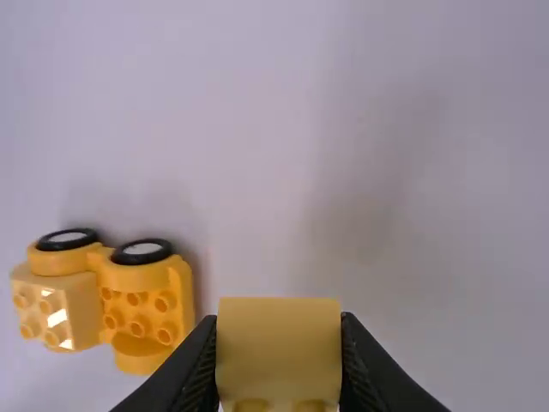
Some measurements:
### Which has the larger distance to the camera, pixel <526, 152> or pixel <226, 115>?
pixel <226, 115>

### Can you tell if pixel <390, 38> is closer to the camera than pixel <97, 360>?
yep

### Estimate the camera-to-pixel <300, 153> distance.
13.8 cm

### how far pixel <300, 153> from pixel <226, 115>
3.6 cm

